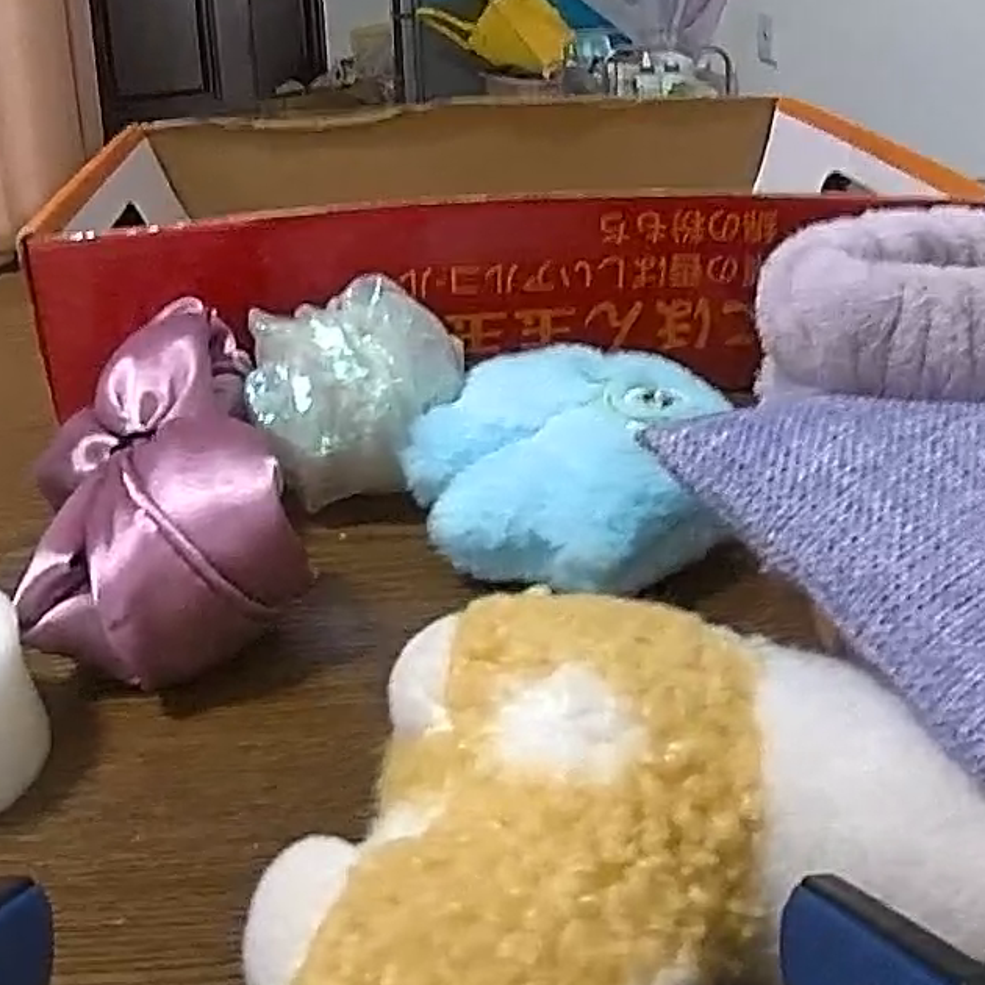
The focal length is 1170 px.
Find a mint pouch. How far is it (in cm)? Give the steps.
Pixel: (351, 399)
Opposite edges: (328, 300), (391, 492)
Apparent size = √((391 − 328)² + (492 − 300)²) = 202 px
Physical size ≈ 5.5 cm
Depth = focal length × physical size / apparent size = 1170 × 5.5 / 202 = 31.9 cm
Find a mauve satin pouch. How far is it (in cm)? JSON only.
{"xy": [155, 530], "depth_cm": 23.4}
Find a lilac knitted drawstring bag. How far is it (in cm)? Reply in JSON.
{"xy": [960, 555], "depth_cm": 16.3}
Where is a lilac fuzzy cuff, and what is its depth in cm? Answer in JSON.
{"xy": [943, 305], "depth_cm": 21.7}
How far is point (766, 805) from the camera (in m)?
0.154
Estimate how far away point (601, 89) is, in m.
2.048
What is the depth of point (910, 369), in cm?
22.1
